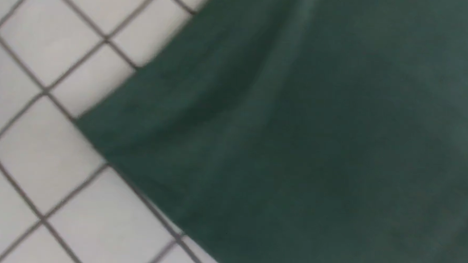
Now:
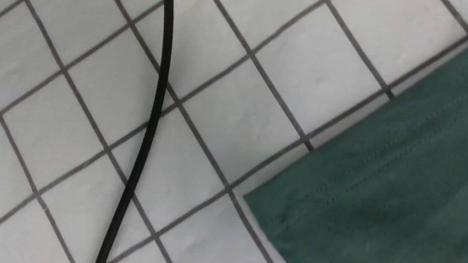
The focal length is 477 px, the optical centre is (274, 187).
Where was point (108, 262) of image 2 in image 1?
out of view
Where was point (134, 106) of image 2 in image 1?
out of view
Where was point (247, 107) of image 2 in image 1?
out of view
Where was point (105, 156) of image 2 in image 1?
out of view
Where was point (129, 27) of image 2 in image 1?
out of view
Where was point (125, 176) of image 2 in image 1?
out of view
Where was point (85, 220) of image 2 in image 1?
out of view
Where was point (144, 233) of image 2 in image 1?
out of view
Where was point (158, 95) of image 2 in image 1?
out of view
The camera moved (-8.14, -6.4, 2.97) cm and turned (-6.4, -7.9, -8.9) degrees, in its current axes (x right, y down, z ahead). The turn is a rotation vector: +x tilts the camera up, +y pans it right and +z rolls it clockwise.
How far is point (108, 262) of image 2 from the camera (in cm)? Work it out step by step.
Same point in image 1: out of view, so can't triangulate
Depth by eye ≈ 21.6 cm
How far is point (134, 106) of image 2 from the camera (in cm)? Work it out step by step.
Same point in image 1: out of view, so can't triangulate
Depth by eye ≈ 22.3 cm
